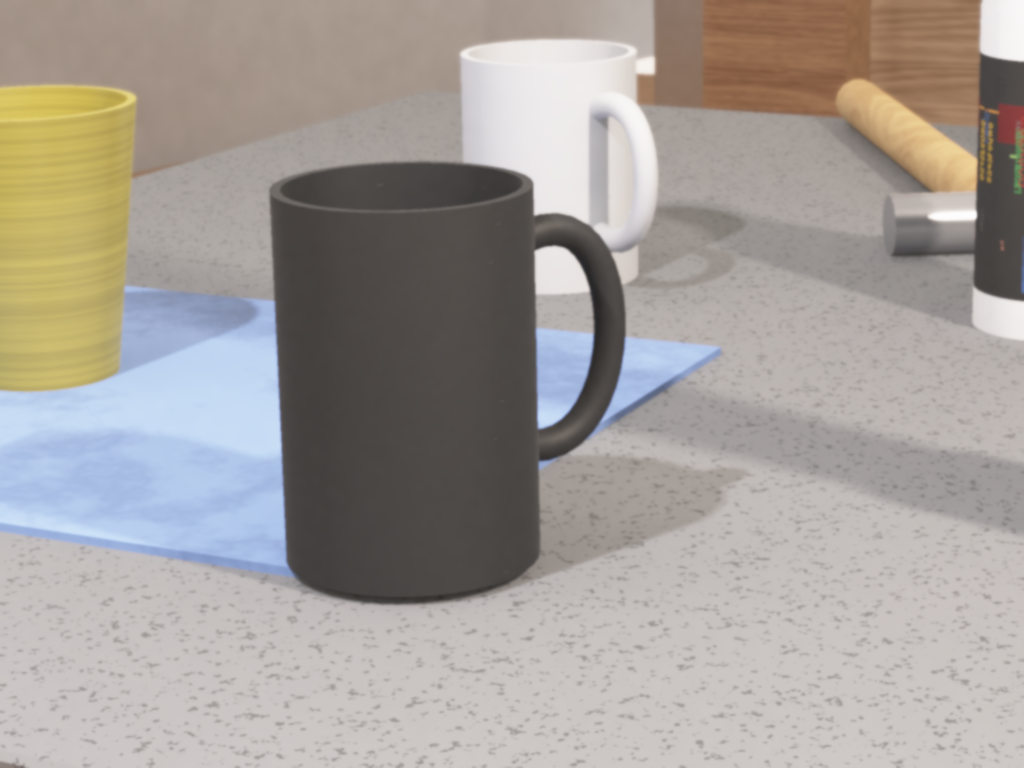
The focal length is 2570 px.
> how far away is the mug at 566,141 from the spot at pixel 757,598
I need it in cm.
About 37.6 centimetres
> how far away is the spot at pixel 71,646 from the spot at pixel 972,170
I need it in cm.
About 61.4 centimetres
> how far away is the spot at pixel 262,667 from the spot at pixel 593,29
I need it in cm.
About 521.7 centimetres
